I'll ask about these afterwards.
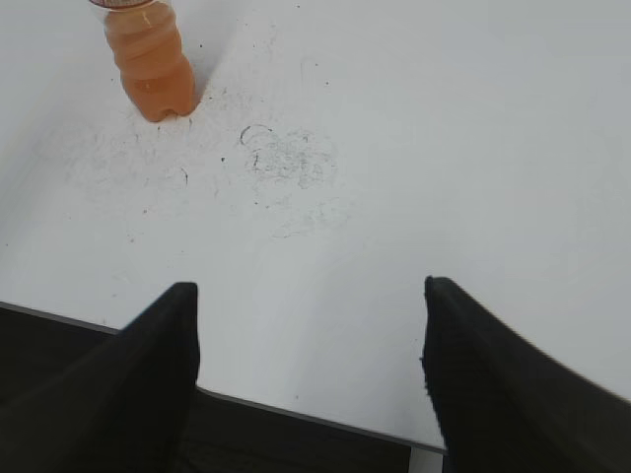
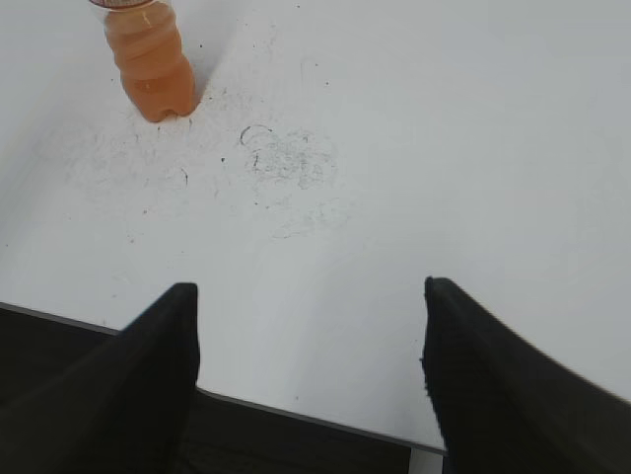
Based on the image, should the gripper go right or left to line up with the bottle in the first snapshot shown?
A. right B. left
B.
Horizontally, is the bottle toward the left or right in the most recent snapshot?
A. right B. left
B.
